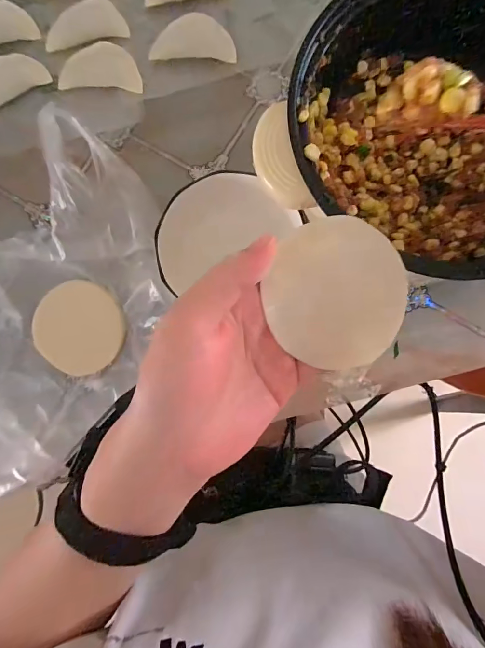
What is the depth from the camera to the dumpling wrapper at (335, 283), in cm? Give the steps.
Opposite edges: (334, 216), (334, 372)
Physical span parallel to the image plane ~ 8.3 cm
Span in the image = 372 - 216 = 156 px
Focal length ~ 370 px
Depth = focal length * physical span / span in the image = 370 * 8.3 / 156 = 19.7 cm
